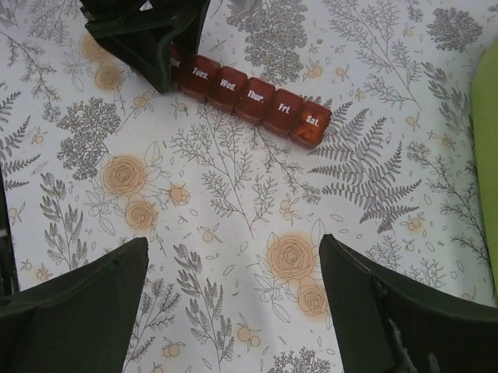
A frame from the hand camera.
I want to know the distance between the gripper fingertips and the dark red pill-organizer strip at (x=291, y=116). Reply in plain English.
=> Straight-line range from the fingertips to the dark red pill-organizer strip: 187 millimeters.
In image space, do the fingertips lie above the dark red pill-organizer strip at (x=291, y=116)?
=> No.
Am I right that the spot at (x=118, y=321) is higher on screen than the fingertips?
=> No.
